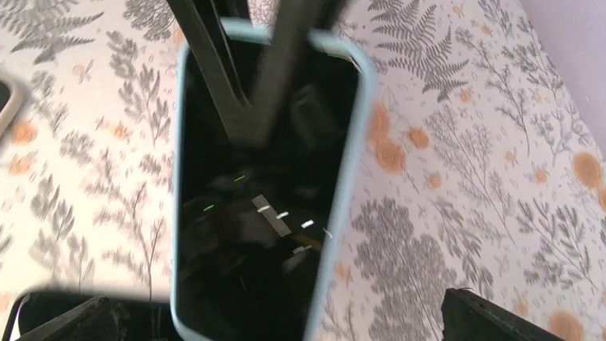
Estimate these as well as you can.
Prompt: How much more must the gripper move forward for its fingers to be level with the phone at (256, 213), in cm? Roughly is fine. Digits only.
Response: 5

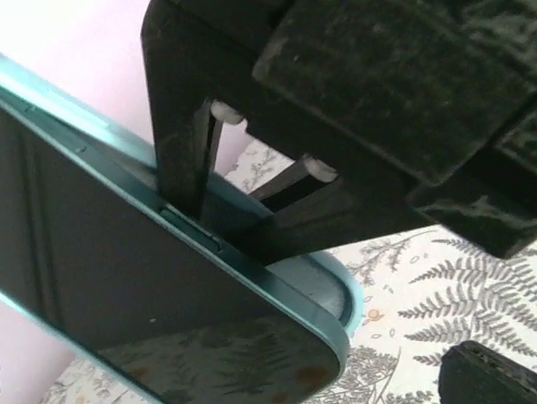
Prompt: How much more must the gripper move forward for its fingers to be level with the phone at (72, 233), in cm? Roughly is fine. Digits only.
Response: 4

